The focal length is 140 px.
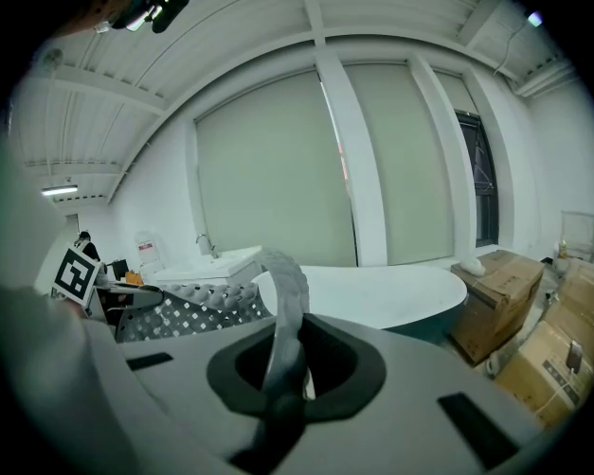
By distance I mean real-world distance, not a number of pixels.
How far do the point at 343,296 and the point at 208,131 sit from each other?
7.448 feet

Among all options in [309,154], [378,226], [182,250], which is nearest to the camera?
[378,226]

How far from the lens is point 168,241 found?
154.0 centimetres

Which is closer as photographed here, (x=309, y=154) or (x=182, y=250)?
(x=309, y=154)

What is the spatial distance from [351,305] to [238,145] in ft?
5.954

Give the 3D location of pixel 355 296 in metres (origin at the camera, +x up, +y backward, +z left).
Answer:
(-0.461, -1.018, -0.458)

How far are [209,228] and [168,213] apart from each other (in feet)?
2.185

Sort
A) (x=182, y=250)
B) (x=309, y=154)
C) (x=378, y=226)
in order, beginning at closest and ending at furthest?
(x=378, y=226) < (x=309, y=154) < (x=182, y=250)

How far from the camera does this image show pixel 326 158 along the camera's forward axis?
1.154 metres

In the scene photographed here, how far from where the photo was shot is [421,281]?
31.22 inches

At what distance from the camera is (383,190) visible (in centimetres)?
107.4

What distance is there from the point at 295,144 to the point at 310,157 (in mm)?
195

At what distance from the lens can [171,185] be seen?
4.551 feet

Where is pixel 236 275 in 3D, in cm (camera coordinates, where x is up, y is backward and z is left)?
(-25.7, -90.3, 40.8)

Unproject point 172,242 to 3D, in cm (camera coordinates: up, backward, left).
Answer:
(-5.7, -151.7, 160.5)

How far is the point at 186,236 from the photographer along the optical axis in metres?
1.434

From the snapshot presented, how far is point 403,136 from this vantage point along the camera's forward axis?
946 millimetres

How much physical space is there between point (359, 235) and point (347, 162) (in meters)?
0.576

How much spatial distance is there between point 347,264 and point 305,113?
148.1cm

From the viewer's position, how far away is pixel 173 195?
1395mm

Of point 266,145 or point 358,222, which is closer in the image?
point 358,222

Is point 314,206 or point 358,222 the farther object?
point 314,206

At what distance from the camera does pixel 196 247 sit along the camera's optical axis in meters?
1.415
